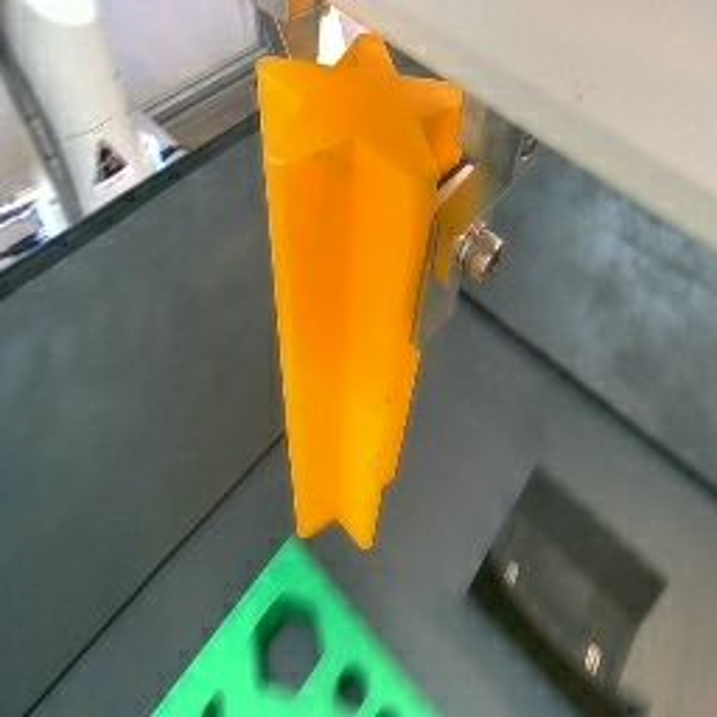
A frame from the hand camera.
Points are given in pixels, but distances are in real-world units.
line length pixel <653, 382> to pixel <295, 527> = 381 mm
pixel <21, 49> range from camera = 406 mm
pixel <460, 623> observed depth = 374 mm
range pixel <410, 497> to pixel <460, 623> = 95 mm
